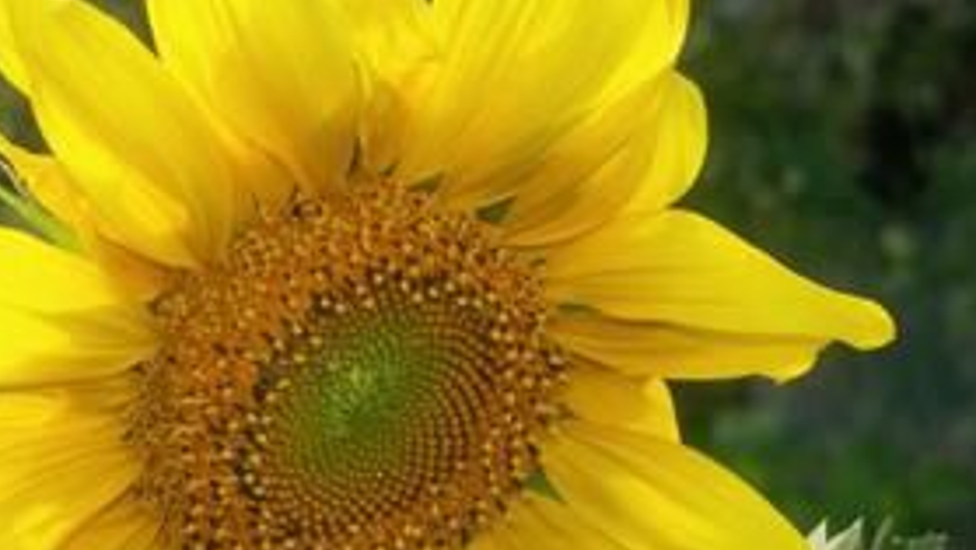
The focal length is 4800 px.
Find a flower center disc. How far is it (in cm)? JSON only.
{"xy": [344, 397], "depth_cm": 80.2}
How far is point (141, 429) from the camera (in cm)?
78.2
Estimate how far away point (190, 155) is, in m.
0.74
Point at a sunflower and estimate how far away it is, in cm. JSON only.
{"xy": [295, 362], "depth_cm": 78.8}
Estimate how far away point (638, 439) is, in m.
0.79
